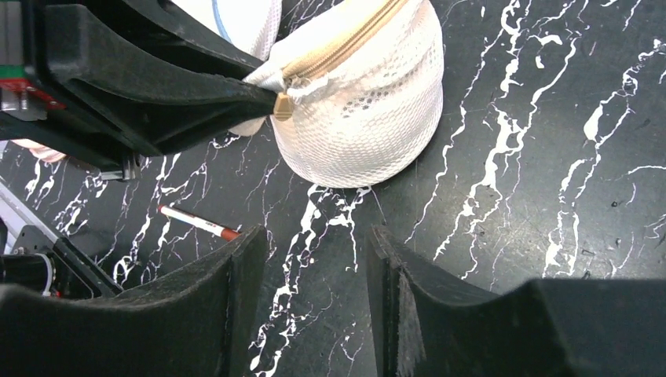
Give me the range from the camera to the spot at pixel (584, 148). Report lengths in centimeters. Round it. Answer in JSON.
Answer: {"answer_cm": 25}
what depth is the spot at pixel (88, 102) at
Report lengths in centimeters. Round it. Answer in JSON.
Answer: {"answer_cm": 11}
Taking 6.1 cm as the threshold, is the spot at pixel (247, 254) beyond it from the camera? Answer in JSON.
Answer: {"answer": true}
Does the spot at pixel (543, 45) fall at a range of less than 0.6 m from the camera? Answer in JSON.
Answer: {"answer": true}
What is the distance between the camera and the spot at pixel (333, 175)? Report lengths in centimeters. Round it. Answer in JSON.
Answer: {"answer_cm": 25}
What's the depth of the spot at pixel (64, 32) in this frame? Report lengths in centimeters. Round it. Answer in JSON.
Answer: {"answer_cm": 10}
